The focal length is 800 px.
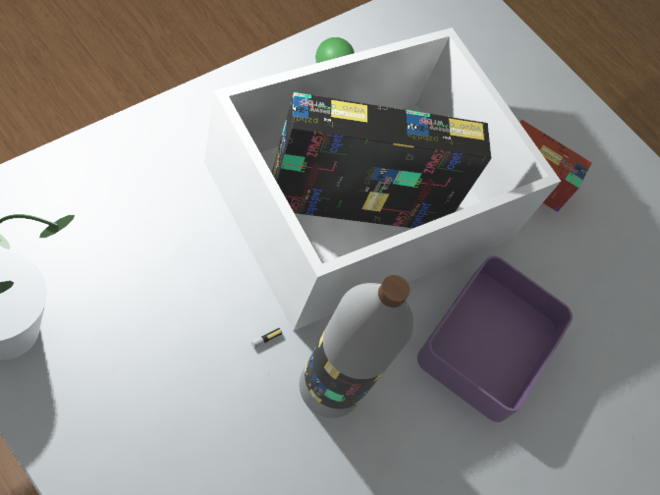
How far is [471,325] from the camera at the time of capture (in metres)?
1.175

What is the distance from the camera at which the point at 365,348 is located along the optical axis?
860mm

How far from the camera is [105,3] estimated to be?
2407mm

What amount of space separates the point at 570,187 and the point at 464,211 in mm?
288

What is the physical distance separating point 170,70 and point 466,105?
132.8 cm

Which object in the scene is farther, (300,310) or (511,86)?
(511,86)

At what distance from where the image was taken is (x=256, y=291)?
112.9 cm

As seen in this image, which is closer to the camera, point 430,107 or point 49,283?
point 49,283

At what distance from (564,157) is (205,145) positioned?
571 millimetres

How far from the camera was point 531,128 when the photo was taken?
1292mm

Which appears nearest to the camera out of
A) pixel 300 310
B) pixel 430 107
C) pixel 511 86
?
pixel 300 310

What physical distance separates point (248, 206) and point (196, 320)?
0.171 meters

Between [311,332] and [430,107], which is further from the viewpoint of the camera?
[430,107]

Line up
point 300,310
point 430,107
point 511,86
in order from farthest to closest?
1. point 511,86
2. point 430,107
3. point 300,310

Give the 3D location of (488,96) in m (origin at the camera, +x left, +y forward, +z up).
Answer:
(-0.237, 1.182, 0.225)

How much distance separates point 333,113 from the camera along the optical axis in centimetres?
104.7

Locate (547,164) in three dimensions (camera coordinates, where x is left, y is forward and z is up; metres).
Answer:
(-0.312, 1.135, 0.119)

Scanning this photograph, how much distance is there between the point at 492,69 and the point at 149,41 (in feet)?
4.197

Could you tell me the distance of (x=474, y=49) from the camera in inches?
57.42

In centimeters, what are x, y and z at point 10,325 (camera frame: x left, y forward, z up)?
(36.8, 92.3, -9.0)

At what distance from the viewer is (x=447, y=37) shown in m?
1.218

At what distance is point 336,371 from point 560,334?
39.1 cm

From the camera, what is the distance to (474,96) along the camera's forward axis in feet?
3.973
